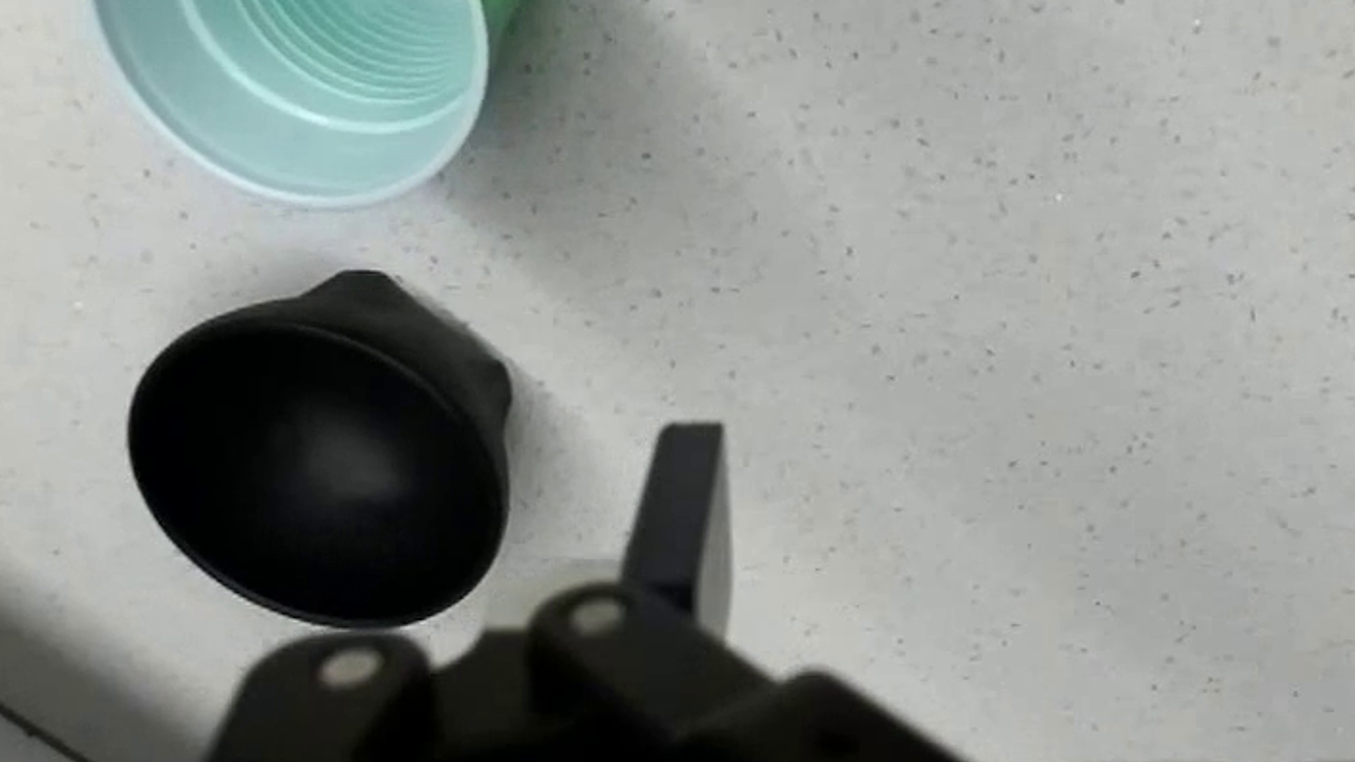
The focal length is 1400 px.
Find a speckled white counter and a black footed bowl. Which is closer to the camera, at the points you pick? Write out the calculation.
Speckled white counter: pixel (1059, 213), depth ≈ 43.5 cm
Black footed bowl: pixel (330, 450), depth ≈ 48.4 cm
Compare the depths: 43.5 < 48.4
Answer: speckled white counter
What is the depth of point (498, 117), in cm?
44.3
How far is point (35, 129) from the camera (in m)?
0.462
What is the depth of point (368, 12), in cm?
37.7
